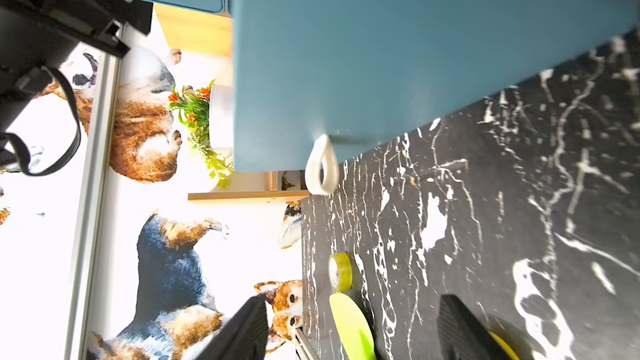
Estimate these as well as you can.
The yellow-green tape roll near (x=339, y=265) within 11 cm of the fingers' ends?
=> No.
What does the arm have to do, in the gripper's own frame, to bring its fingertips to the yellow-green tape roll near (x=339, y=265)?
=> Left by 2.1 cm, then down by 18.8 cm, then forward by 19.2 cm.
